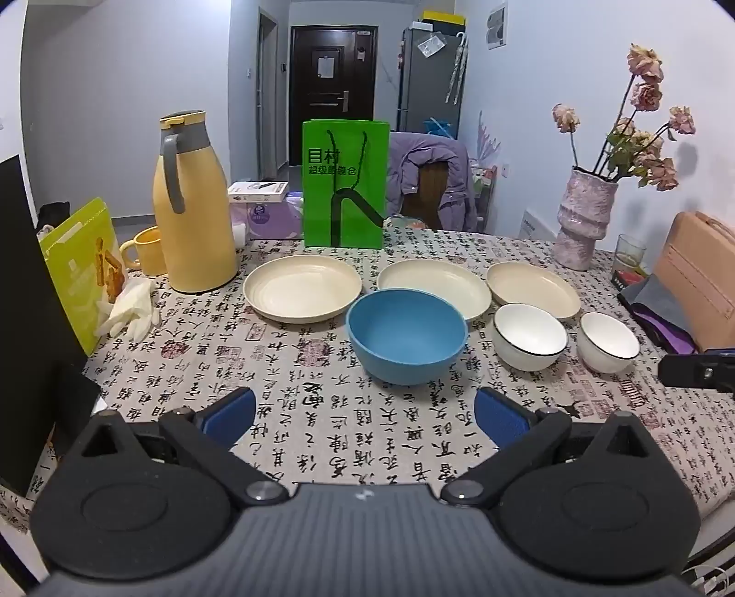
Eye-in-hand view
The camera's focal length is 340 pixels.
On which side should I place a label so it stays clear of the yellow jug, left or right?
right
Would someone who claims the yellow mug lies left of the image centre be mistaken?
no
